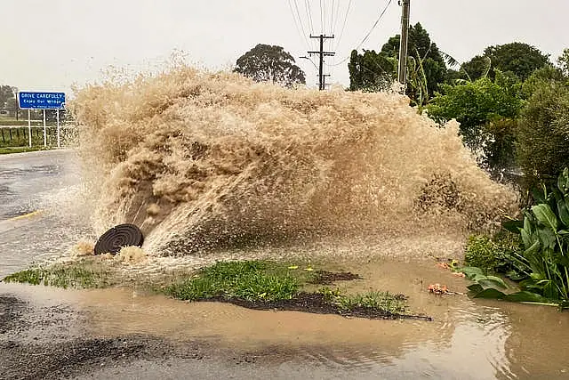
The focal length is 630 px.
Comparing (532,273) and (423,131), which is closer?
(532,273)

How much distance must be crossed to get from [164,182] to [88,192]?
262cm

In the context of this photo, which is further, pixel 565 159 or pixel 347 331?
pixel 565 159

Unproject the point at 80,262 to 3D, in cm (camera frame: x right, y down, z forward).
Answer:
(-263, 93, 816)

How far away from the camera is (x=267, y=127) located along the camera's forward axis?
30.3 ft

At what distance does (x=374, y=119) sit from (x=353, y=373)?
18.4ft

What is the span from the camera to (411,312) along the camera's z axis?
6059mm

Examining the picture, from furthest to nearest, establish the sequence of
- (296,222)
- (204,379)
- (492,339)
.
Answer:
(296,222) → (492,339) → (204,379)

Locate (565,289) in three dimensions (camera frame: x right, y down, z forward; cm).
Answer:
(287, 101, 646)

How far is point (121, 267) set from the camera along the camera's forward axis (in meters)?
7.84

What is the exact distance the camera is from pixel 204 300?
6387 millimetres

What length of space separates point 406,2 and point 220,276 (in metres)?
13.6

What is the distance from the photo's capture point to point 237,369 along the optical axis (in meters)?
4.66

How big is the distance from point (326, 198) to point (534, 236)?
142 inches

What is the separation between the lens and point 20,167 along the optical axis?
23703 millimetres

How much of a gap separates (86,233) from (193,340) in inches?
222

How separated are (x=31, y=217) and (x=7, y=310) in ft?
20.8

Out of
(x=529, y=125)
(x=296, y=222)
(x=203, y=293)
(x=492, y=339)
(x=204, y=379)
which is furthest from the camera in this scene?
(x=296, y=222)

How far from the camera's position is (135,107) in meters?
9.92

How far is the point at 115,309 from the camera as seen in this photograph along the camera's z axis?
20.1 ft

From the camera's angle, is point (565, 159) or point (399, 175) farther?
point (399, 175)

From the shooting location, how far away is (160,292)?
6691mm

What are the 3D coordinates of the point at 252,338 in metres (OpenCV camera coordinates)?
(-0.27, 1.25, 5.33)
